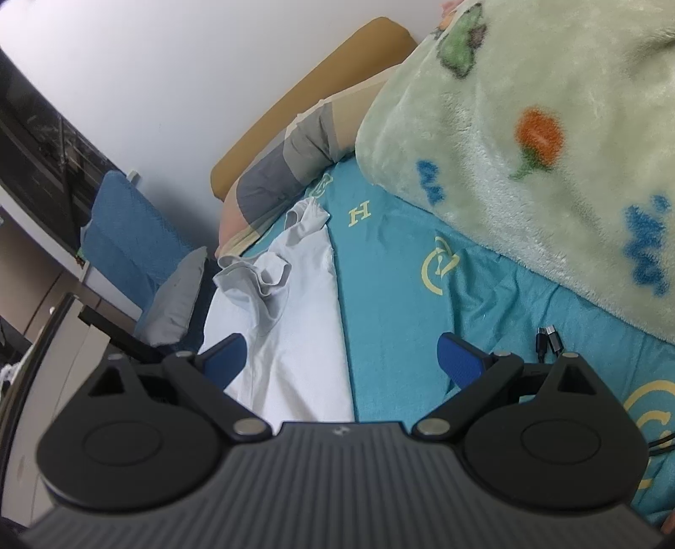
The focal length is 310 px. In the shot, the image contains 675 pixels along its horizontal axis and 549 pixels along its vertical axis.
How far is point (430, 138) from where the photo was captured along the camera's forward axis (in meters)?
0.291

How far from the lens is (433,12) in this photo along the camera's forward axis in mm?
781

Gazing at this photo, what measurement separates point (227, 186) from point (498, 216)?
95.0 centimetres

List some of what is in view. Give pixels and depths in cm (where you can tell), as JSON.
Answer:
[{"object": "fluffy green blanket", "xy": [527, 126], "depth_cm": 18.4}, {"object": "grey-and-beige striped pillow", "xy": [291, 165], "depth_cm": 69.7}, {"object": "mustard-coloured headboard", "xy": [320, 80], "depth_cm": 87.5}, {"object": "white wall", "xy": [168, 63], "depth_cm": 85.6}, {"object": "black cable", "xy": [551, 340]}]

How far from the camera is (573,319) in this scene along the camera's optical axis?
0.202 meters

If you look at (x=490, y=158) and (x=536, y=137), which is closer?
(x=536, y=137)

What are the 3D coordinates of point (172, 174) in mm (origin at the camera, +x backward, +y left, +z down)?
(-1144, 709, -352)

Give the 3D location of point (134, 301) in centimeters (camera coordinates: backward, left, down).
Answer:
(-144.3, 114.5, 24.3)

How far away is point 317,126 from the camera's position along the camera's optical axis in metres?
0.663

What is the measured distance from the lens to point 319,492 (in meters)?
0.040

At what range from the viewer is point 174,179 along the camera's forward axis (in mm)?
1159

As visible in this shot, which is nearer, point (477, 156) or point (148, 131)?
point (477, 156)

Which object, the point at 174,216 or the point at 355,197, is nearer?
the point at 355,197

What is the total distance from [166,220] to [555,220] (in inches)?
46.81

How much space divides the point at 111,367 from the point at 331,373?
0.888 feet

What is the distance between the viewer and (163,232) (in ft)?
3.467

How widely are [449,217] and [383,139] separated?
4.89 inches

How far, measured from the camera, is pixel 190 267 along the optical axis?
1.036m
